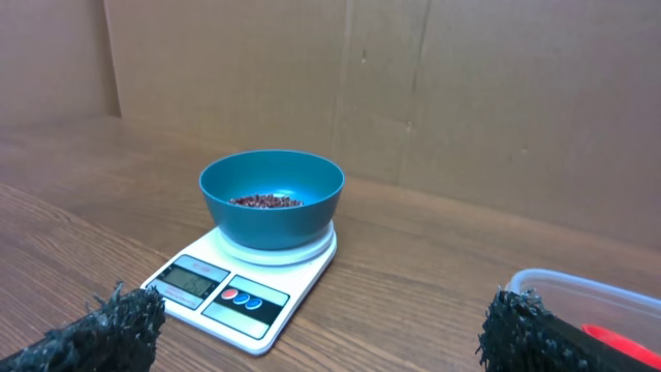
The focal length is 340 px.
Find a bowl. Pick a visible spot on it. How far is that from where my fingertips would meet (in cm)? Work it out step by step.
Where the fingertips would meet: at (327, 307), depth ~ 9.5 cm
Bowl: at (290, 174), depth ~ 47.4 cm
Ahead = object depth - fingertip depth = 47.4 - 9.5 = 37.9 cm
Right of the fingertips ~ -5.2 cm
Down from the fingertips ~ -4.9 cm
Distance = sqrt(ahead**2 + right**2 + down**2) = sqrt(37.9**2 + (-5.2)**2 + (-4.9)**2) = 38.6 cm
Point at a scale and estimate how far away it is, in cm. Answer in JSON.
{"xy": [232, 287], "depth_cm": 33.8}
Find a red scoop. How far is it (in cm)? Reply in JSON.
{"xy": [630, 345], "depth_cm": 28.2}
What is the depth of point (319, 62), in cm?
63.8
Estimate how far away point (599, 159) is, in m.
0.495
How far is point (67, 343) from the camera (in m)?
0.062
